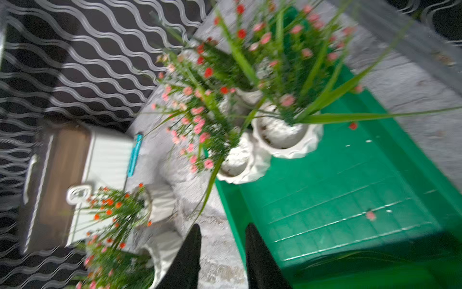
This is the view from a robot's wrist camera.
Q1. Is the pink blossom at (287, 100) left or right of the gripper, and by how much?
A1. It comes to 62 millimetres to the right.

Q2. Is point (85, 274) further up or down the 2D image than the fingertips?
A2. In the 2D image, point (85, 274) appears further down.

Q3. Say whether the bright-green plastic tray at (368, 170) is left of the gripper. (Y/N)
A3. N

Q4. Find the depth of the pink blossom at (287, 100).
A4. About 164 millimetres.

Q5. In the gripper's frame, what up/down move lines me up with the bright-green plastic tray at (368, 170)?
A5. It's 43 millimetres down in the gripper's frame.

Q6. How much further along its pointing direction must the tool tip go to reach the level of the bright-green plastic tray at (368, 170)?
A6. 122 millimetres from the fingertips.

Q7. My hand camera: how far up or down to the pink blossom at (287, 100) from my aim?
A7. Moving 50 millimetres up aligns it.

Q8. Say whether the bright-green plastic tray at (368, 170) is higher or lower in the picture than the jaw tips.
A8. The bright-green plastic tray at (368, 170) is higher in the picture.

